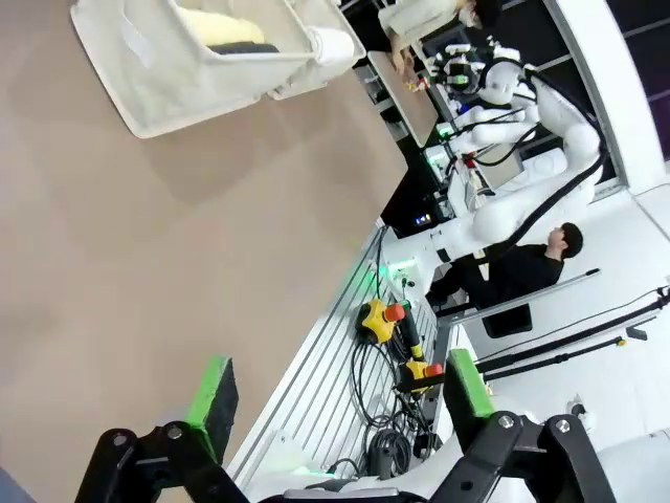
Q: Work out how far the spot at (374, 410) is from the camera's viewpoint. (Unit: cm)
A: 81.4 cm
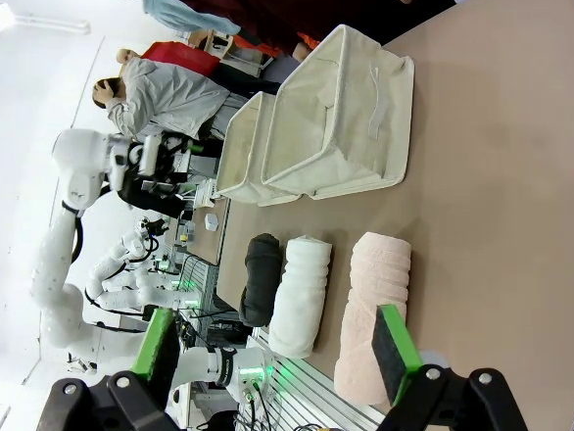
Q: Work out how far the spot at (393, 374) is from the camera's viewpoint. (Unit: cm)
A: 10.5 cm
